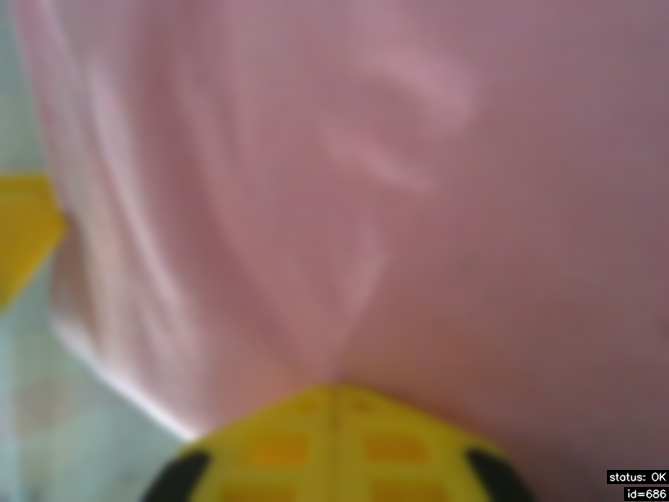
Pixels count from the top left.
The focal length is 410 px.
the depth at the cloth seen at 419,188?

I'd say 76 millimetres.

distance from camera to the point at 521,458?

About 72 millimetres.

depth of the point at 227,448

64 millimetres, roughly.

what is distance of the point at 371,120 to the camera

Estimated at 81 millimetres.

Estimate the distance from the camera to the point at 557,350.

It's about 65 millimetres away.

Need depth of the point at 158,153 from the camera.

I'd estimate 130 millimetres.

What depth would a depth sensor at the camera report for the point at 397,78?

I'd say 76 millimetres.

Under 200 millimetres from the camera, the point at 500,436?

yep

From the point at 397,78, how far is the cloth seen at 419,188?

My estimate is 21 millimetres.

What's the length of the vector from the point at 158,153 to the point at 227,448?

The distance is about 98 millimetres.

